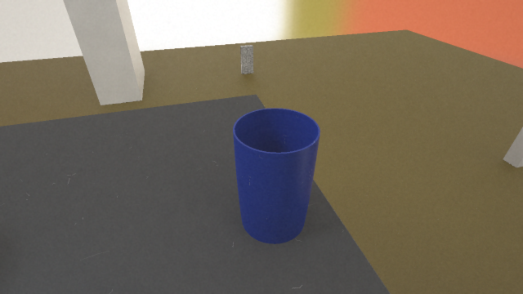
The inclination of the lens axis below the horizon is 35 deg.
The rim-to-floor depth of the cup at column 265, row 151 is 147 millimeters.
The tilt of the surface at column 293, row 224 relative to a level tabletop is 87 deg.
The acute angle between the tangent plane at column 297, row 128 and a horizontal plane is 90 deg.
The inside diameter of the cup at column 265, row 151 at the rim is 96 millimeters.
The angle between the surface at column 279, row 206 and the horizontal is 88 deg.
